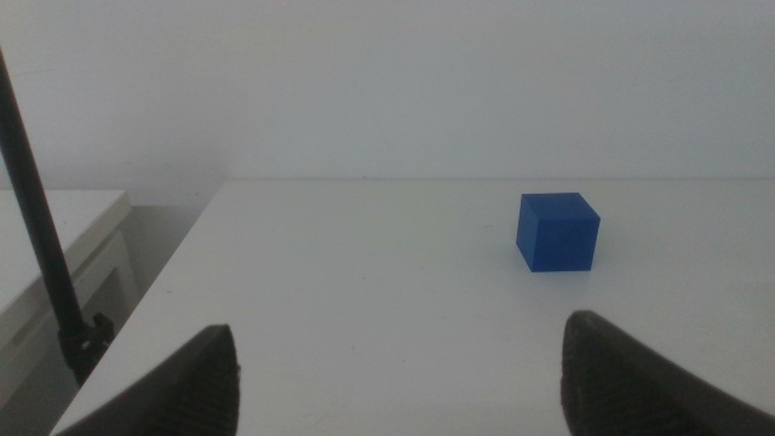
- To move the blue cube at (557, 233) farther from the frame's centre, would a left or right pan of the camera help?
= left
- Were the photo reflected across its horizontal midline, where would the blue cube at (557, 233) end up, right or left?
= right
